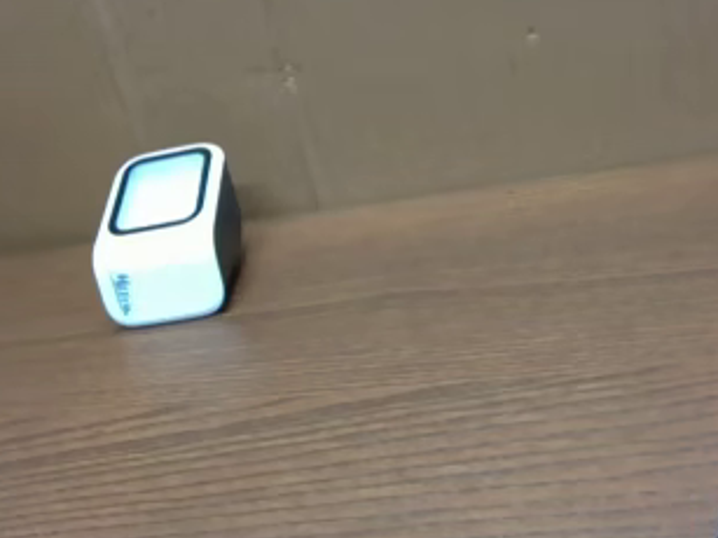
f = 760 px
Operator: Along the viewing direction, how far away is point (504, 394)?
a) 56.5 centimetres
b) 39.4 centimetres
Robot: b) 39.4 centimetres
Operator: Along the viewing direction, how far away is point (569, 3)?
a) 85.5 centimetres
b) 132.4 centimetres
c) 55.3 centimetres
Robot: c) 55.3 centimetres
Operator: Along the viewing direction, how far away is point (667, 319)?
a) 25.1 centimetres
b) 42.0 centimetres
c) 15.0 centimetres
d) 70.3 centimetres
Robot: b) 42.0 centimetres
Operator: Along the viewing direction, how far away is point (670, 366)?
a) 38.5 centimetres
b) 18.3 centimetres
c) 81.0 centimetres
Robot: a) 38.5 centimetres
Operator: Along the viewing direction, how far away is point (401, 104)?
a) 129.7 centimetres
b) 275.8 centimetres
c) 61.0 centimetres
Robot: c) 61.0 centimetres
Operator: Along the viewing direction, how far away is point (54, 228)?
a) 149.9 centimetres
b) 72.7 centimetres
c) 17.1 centimetres
d) 35.2 centimetres
Robot: b) 72.7 centimetres
